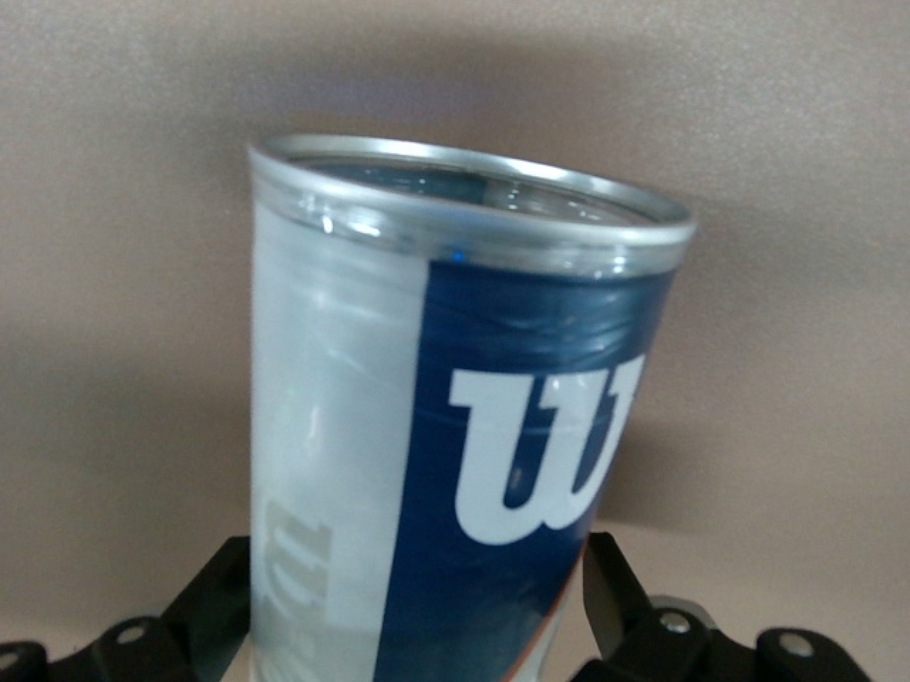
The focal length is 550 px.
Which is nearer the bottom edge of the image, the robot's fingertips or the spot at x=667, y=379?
The robot's fingertips.

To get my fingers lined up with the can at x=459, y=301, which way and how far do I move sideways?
Right 11 millimeters.

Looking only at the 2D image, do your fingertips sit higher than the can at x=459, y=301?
No.

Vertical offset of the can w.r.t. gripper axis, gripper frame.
Up 74 millimeters.

